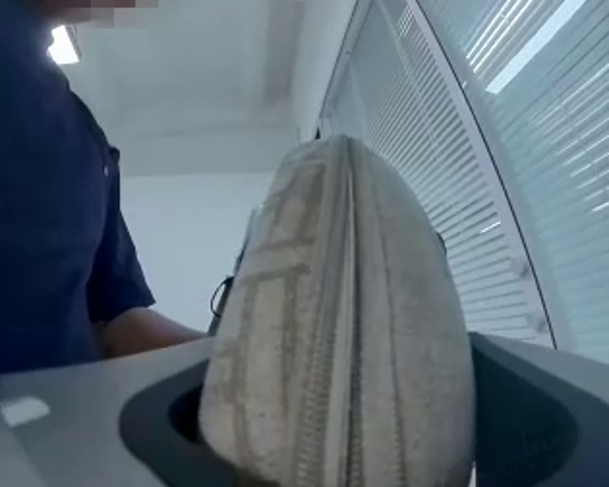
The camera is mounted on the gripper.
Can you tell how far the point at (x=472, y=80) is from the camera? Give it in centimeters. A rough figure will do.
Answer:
I'd say 48 centimeters.
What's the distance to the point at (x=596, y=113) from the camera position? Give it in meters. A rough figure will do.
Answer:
Maybe 0.25 meters.
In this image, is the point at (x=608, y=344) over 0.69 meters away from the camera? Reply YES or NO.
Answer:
NO
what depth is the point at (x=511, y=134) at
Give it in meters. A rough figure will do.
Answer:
I'd say 0.42 meters.
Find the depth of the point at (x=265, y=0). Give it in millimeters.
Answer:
Somewhere near 1840 millimeters.
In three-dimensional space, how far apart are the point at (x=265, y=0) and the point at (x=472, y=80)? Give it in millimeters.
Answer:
approx 2163 millimeters
